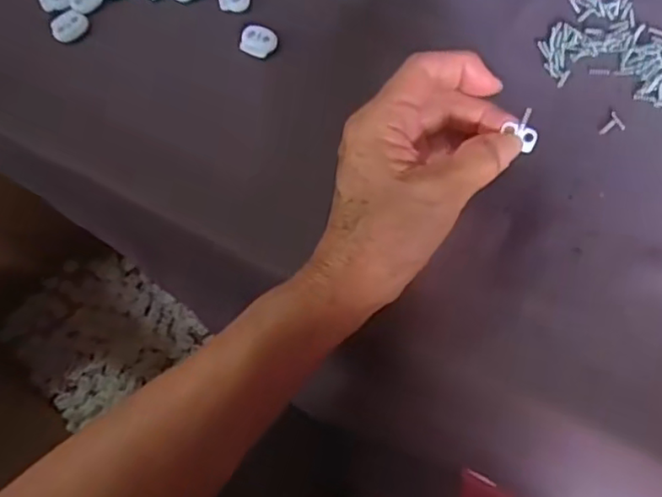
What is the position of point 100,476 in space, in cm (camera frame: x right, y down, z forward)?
(-9.8, 9.8, 28.5)

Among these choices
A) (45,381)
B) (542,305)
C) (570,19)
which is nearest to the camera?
(542,305)

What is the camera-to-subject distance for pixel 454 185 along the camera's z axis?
11.05 inches

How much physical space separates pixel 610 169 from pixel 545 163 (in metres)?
0.037

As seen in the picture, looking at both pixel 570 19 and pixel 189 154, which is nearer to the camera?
pixel 570 19

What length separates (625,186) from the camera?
331 mm

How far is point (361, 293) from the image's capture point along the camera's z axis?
0.936ft

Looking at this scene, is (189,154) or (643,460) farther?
(189,154)

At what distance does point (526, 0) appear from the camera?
0.382 m

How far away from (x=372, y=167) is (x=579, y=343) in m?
0.139

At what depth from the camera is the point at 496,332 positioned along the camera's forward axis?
318 mm

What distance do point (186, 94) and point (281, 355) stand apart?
230 millimetres

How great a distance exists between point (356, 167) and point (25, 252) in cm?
73.2

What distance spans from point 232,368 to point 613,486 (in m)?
0.202

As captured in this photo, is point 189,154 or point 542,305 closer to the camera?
point 542,305

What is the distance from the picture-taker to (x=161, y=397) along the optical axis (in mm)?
292

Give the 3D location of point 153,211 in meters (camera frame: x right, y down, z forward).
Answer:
(-0.115, -0.025, 0.428)

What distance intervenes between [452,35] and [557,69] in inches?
2.73

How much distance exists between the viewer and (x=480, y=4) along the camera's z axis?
38.9cm

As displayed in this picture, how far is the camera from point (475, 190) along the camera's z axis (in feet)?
0.950

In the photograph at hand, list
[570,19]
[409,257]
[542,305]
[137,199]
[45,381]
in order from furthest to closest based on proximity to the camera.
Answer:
[45,381], [137,199], [570,19], [542,305], [409,257]

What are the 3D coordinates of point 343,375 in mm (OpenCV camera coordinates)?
(9, 75, 368)

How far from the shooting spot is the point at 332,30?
0.394m
